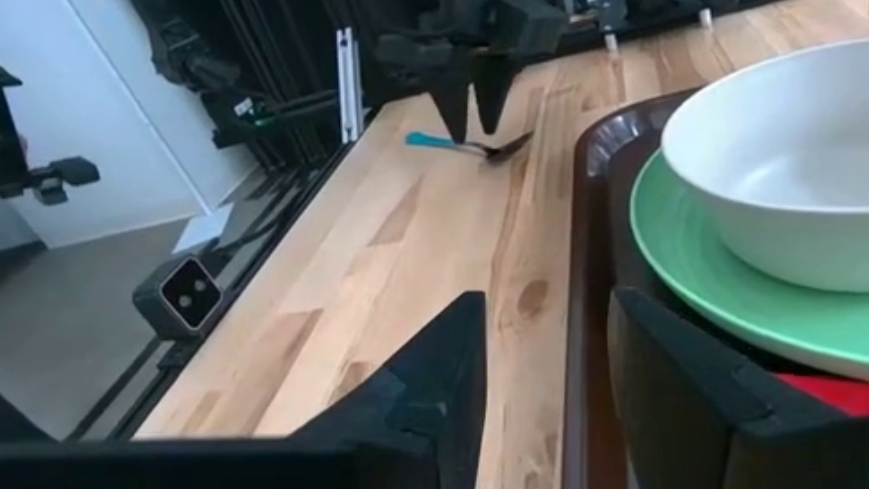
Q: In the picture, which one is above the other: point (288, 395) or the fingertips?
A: In the picture, the fingertips are above point (288, 395).
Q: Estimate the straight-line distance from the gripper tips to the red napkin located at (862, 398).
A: Looks like 16.5 cm.
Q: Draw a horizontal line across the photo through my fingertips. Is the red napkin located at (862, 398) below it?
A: Yes.
